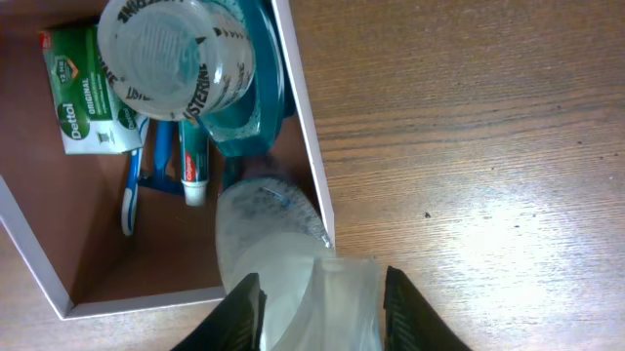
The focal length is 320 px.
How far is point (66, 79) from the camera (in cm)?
21.4
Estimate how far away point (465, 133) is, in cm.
25.0
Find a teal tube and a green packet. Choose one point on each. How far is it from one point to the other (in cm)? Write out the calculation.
Teal tube: at (193, 137), depth: about 24.3 cm
Green packet: at (99, 122), depth: about 22.1 cm
Offset in the image plane: about 6.0 cm
Depth offset = 24.3 - 22.1 = 2.2 cm
Distance = sqrt(offset in the image plane^2 + depth offset^2) = sqrt(6.0^2 + 2.2^2) = 6.4 cm
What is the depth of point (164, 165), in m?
0.26
